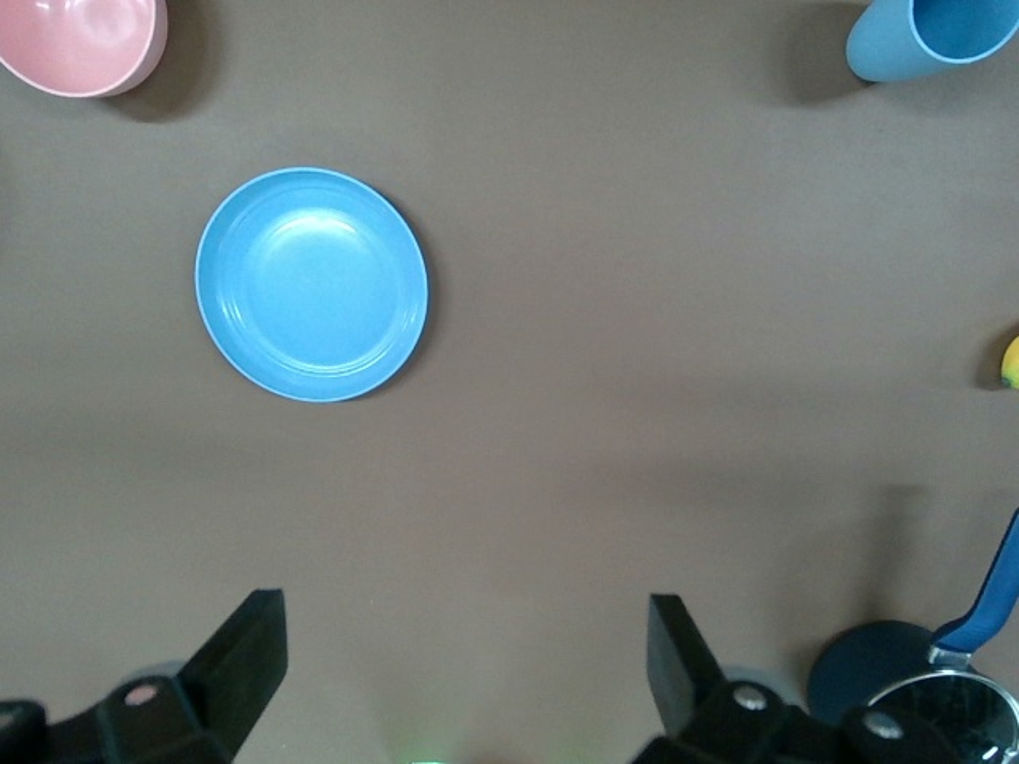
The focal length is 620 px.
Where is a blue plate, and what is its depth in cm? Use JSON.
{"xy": [314, 285], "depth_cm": 53.8}
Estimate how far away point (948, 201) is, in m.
0.52
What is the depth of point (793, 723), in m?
0.10
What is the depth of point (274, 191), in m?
0.51
